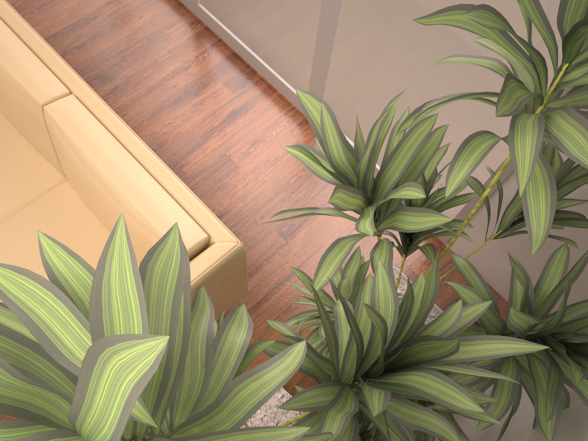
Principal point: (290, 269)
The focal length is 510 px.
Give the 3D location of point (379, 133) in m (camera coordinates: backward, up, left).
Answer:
(-1.22, 0.33, -0.22)

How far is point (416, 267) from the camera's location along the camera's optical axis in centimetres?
266

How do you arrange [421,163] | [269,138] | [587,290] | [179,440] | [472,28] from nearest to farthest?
[179,440]
[472,28]
[421,163]
[587,290]
[269,138]

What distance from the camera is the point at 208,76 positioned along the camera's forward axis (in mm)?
2974

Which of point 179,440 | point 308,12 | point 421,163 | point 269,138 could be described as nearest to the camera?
point 179,440

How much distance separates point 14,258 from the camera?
209 centimetres

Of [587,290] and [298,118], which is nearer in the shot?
[587,290]

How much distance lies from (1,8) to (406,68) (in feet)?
5.42

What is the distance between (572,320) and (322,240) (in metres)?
1.45

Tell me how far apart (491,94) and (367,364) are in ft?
2.26

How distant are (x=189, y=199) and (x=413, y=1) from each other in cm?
107

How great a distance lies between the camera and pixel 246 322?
1.00 metres

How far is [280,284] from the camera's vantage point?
8.45ft

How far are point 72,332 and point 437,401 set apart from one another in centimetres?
79

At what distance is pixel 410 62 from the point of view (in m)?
2.03

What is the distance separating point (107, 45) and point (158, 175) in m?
1.63

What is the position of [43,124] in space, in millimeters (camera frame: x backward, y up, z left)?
(-1962, 563, 956)

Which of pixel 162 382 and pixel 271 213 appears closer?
pixel 162 382

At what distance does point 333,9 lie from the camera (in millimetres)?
2147

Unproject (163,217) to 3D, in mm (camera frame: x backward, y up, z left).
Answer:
(-1750, 179, 438)

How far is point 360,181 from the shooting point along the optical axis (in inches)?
51.5

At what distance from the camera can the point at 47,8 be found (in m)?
3.06

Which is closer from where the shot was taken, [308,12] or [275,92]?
[308,12]
